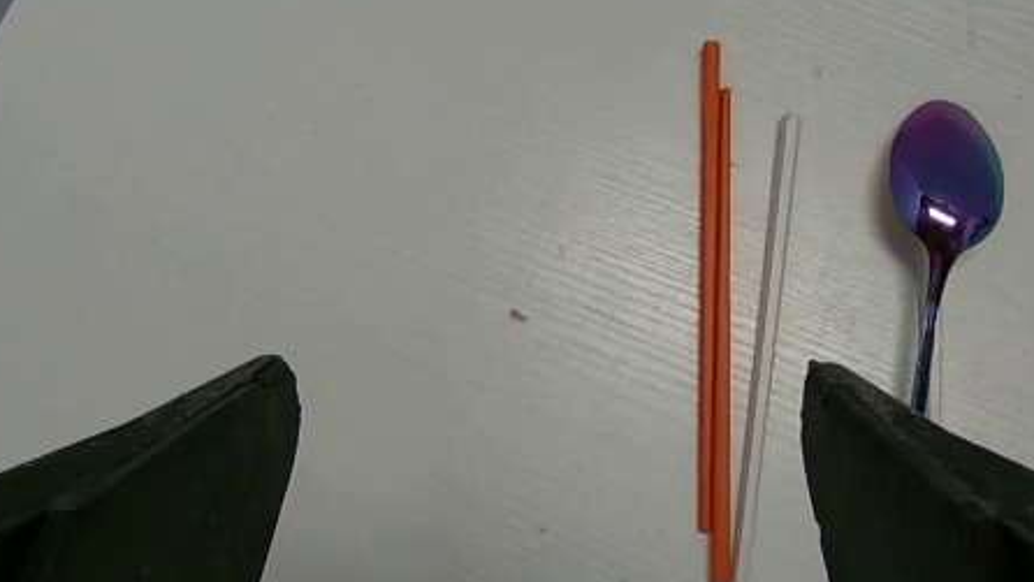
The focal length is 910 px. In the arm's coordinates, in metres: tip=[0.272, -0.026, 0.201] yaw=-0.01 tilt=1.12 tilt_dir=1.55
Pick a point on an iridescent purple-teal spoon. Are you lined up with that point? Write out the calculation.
Iridescent purple-teal spoon: at (944, 154)
Going straight down, the gripper lands at: (560, 442)
Gap right in the picture ≈ 0.141 m
Gap up in the picture ≈ 0.103 m
Picture right, in the arm's axes = (cos(yaw), sin(yaw)) = (cos(-0.01), sin(-0.01)) = (1.000, -0.010)
Picture up, in the arm's axes = (-sin(yaw), cos(yaw)) = (0.010, 1.000)
Move = gap right * picture right + gap up * picture up = 0.141 * (1.000, -0.010) + 0.103 * (0.010, 1.000) = (0.142, 0.102) m
Target = tip + move = (0.272, -0.026) + (0.142, 0.102) = (0.414, 0.076) m
Distance to move = sqrt(0.142^2 + 0.102^2) = 0.175 m
Lined up (within 0.02 m)? 0.175 >= 0.02, so no
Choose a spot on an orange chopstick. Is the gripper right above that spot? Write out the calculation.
Orange chopstick: at (712, 47)
Going straight down, the gripper lands at: (560, 442)
Gap right in the picture ≈ 0.058 m
Gap up in the picture ≈ 0.155 m
Picture right, in the arm's axes = (cos(yaw), sin(yaw)) = (cos(-0.01), sin(-0.01)) = (1.000, -0.010)
Picture up, in the arm's axes = (-sin(yaw), cos(yaw)) = (0.010, 1.000)
Move = gap right * picture right + gap up * picture up = 0.058 * (1.000, -0.010) + 0.155 * (0.010, 1.000) = (0.060, 0.154) m
Target = tip + move = (0.272, -0.026) + (0.060, 0.154) = (0.332, 0.128) m
Distance to move = sqrt(0.060^2 + 0.154^2) = 0.165 m
Lined up (within 0.02 m)? 0.165 >= 0.02, so no
